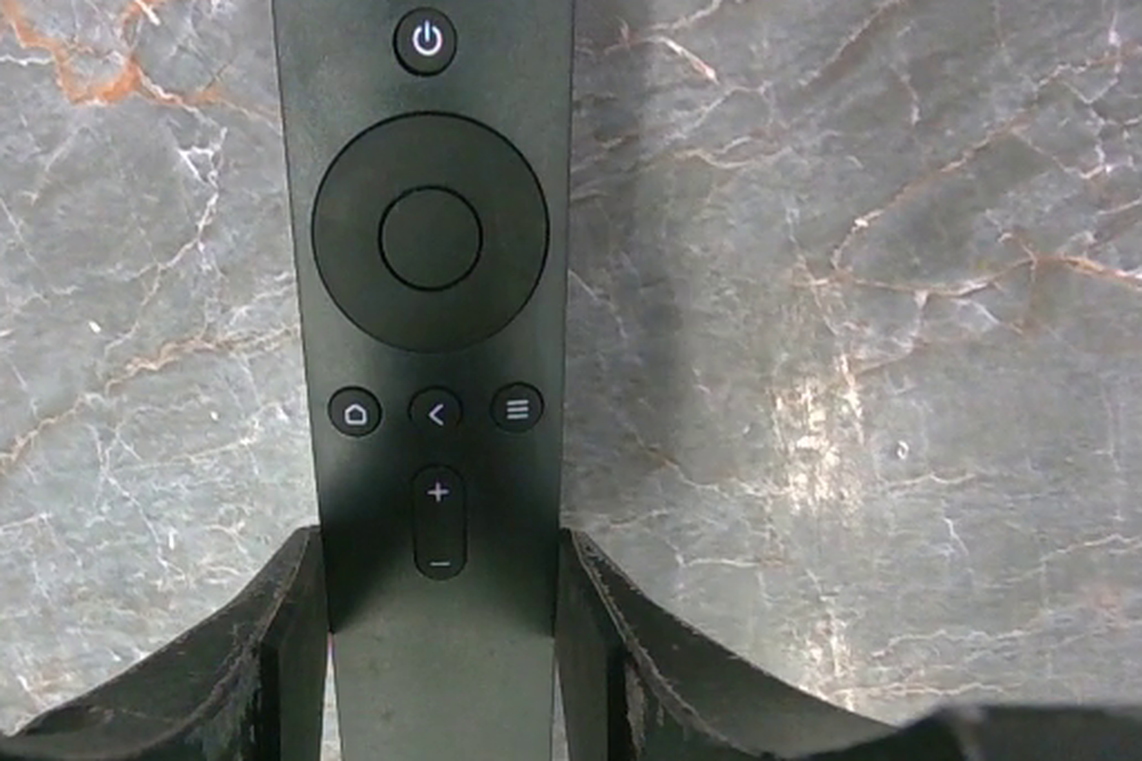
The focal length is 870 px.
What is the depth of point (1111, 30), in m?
0.13
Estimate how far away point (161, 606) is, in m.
0.18
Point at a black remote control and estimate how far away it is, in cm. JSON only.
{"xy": [424, 63], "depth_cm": 11.3}
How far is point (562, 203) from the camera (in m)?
0.12
